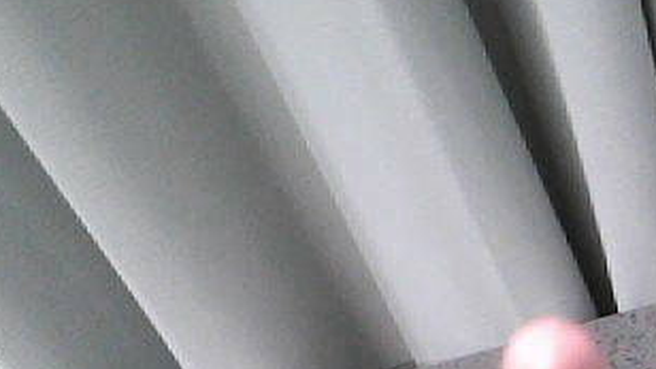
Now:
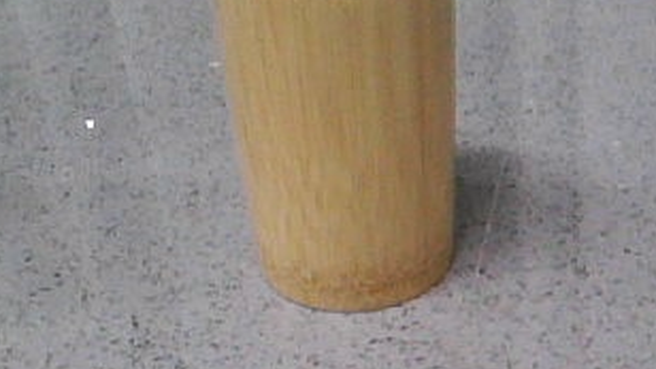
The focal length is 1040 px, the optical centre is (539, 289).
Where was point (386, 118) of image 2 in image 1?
out of view
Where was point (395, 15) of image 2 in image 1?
out of view
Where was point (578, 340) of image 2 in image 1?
out of view
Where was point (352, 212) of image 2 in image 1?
out of view
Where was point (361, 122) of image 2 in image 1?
out of view
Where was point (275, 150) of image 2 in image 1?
out of view
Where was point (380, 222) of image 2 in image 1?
out of view
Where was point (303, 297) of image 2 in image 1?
out of view
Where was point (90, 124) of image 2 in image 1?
out of view
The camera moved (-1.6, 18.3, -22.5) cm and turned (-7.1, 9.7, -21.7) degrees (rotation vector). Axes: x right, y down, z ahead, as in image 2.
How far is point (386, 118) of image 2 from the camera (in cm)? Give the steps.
In image 1: out of view, so can't triangulate
Depth by eye ≈ 34.0 cm
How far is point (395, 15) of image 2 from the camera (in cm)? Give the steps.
In image 1: out of view, so can't triangulate
Depth by eye ≈ 31.8 cm
